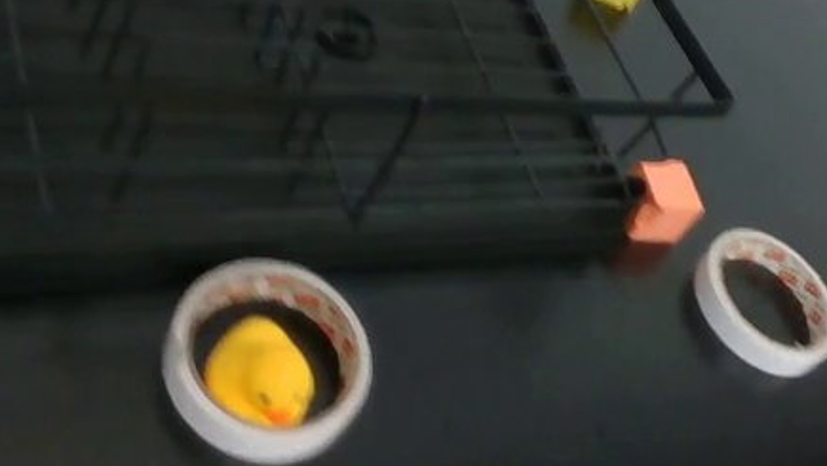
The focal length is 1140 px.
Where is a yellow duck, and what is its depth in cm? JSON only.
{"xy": [257, 373], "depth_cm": 52.3}
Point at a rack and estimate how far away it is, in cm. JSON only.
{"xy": [215, 40], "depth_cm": 66.7}
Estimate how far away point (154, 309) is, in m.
0.55
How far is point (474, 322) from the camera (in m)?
0.63
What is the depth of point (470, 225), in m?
0.66
